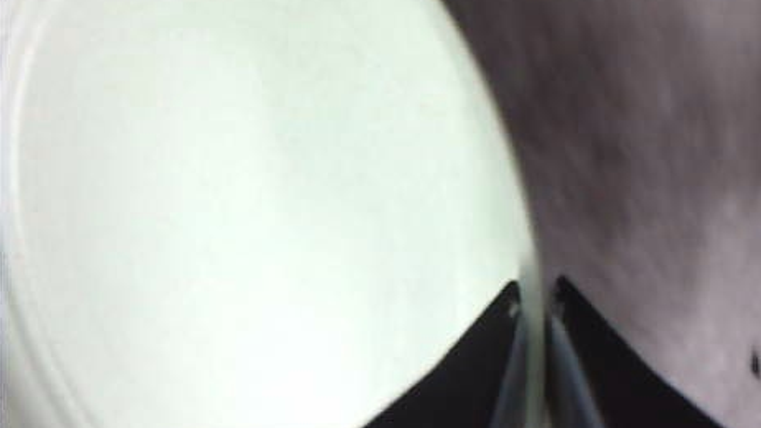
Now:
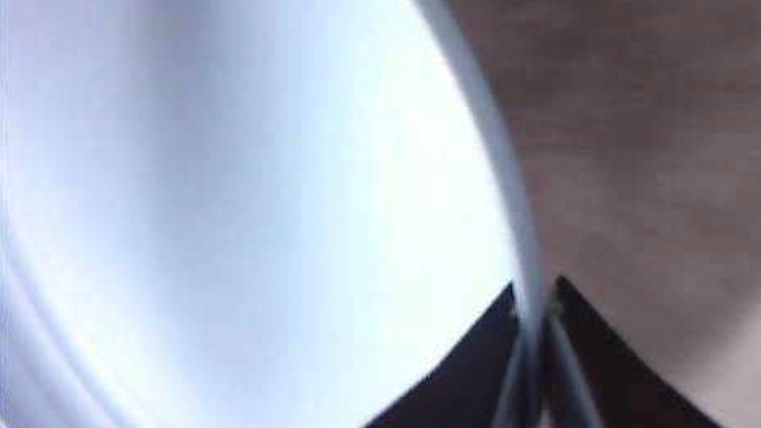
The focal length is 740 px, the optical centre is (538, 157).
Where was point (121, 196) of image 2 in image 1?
out of view
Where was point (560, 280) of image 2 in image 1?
on the gripper
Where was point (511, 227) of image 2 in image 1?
moved
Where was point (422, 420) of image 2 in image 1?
on the gripper
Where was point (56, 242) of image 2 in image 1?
out of view
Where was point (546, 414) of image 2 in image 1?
on the gripper
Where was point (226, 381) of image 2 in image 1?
out of view
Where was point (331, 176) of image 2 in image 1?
out of view
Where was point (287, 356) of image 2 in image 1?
out of view
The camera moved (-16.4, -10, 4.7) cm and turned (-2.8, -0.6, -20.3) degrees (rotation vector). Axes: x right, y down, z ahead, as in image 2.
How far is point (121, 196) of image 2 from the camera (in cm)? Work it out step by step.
Match in image 1: out of view, so can't triangulate
Depth ≈ 20.4 cm
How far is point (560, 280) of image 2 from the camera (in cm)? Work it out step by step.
Match in image 1: it moves with the camera, so can't triangulate
Depth ≈ 12.9 cm
